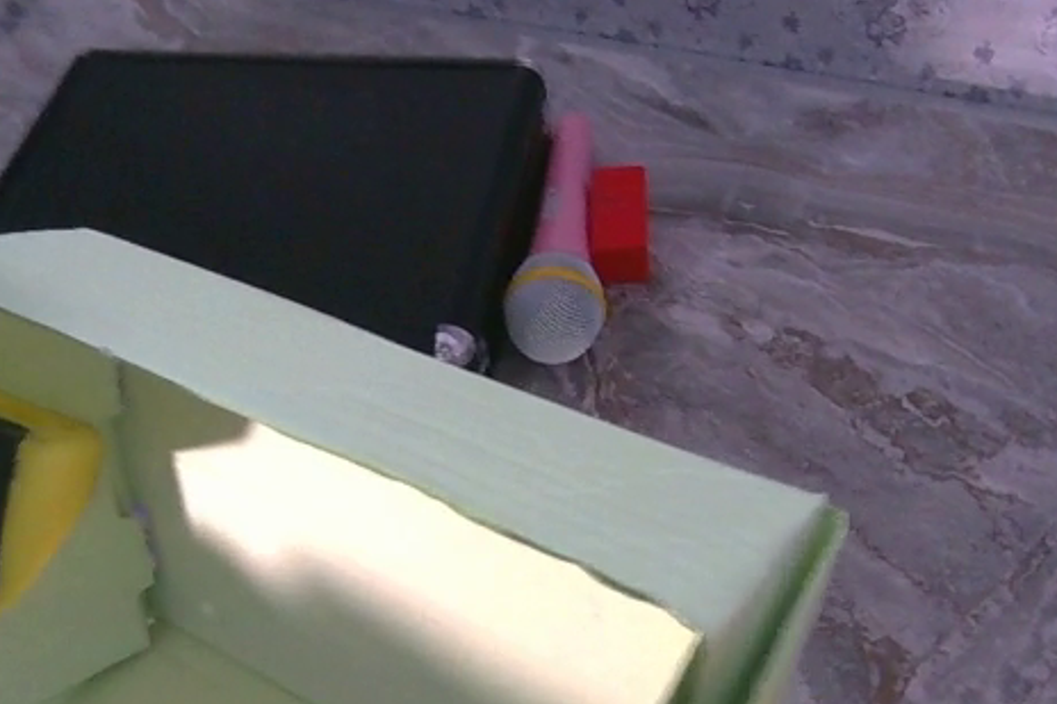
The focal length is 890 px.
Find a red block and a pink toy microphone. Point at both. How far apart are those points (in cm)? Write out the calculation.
Red block: at (618, 187), depth ≈ 48.6 cm
Pink toy microphone: at (554, 297), depth ≈ 43.0 cm
Difference across the image ≈ 7.8 cm
Depth difference = 48.6 − 43.0 = 5.6 cm
Straight-line distance = √(difference across the image² + depth difference²) = √(7.8² + 5.6²) = 9.6 cm
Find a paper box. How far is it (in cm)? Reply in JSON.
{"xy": [509, 620], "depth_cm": 16.2}
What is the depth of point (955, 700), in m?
0.363
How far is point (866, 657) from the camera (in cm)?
37.6
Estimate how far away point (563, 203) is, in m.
0.482
